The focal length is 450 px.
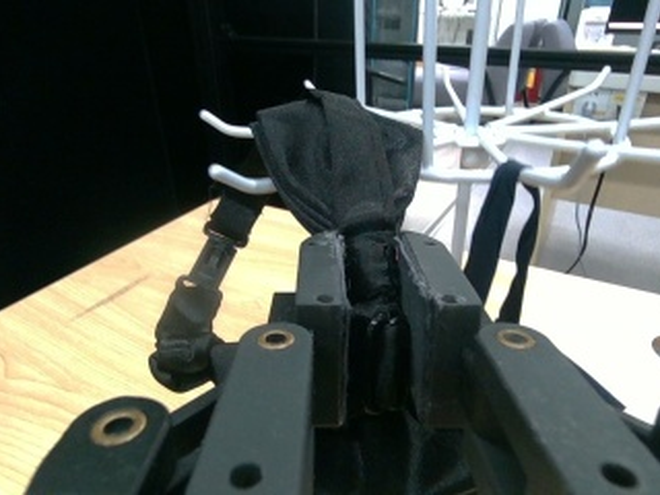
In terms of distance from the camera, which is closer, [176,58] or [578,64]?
[578,64]

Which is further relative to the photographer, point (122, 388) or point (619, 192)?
point (619, 192)

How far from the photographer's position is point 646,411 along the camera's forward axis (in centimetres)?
30.4

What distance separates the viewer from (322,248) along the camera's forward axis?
0.10 m

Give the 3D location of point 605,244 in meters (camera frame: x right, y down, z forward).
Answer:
(1.167, -0.013, 1.880)

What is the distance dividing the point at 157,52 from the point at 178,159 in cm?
31.2

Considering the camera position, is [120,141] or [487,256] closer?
[487,256]

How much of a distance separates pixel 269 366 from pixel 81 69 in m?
1.24

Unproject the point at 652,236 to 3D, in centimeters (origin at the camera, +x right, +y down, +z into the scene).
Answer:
(140.6, -4.9, 192.7)

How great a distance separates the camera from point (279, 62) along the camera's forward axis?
1.34 m

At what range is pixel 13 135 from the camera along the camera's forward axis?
0.96 metres

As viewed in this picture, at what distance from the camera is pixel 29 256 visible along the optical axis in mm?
1063

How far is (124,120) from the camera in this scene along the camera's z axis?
3.942ft

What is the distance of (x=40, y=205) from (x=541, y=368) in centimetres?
122.7

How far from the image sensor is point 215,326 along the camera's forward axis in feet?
1.27

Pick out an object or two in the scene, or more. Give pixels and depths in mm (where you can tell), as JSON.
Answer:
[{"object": "rack", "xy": [475, 133], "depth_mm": 164}, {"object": "black bow tie", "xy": [341, 163]}, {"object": "thin black strap", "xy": [491, 225], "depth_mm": 120}]

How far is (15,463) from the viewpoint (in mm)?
276

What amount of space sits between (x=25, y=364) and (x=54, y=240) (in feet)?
2.89
